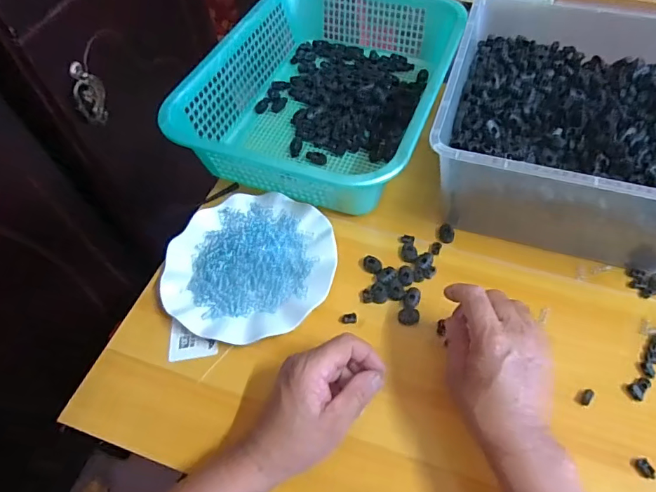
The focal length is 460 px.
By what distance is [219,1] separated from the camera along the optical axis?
133.4cm

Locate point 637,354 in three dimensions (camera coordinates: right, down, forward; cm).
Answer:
(30.3, 10.6, 44.5)

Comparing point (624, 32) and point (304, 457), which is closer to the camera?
point (304, 457)

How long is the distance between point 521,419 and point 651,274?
0.264 metres

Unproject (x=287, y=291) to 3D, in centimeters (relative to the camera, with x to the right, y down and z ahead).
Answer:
(-4.3, 4.8, 50.1)

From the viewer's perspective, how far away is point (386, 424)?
434mm

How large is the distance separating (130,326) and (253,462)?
0.214m

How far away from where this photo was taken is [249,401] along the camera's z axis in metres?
0.452

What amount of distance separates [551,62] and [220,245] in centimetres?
46.4

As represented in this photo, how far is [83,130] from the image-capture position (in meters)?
0.648

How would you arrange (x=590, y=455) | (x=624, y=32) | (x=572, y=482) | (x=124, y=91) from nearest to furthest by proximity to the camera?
(x=572, y=482) → (x=590, y=455) → (x=624, y=32) → (x=124, y=91)

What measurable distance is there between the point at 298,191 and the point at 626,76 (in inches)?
16.44

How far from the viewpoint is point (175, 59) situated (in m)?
0.789

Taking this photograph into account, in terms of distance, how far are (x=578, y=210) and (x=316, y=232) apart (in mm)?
273

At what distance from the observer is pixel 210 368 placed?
1.556 feet

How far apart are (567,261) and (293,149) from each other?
14.29 inches

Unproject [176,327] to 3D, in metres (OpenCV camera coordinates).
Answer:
(-0.157, 0.084, 0.499)

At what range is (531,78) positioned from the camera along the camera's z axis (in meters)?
0.553

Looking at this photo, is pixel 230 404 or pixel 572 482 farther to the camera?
pixel 230 404

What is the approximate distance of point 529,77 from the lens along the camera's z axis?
21.75 inches

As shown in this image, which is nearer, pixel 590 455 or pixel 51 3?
pixel 590 455

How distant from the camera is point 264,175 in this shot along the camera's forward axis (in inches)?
21.80

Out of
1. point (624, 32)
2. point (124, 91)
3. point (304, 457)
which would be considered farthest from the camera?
point (124, 91)
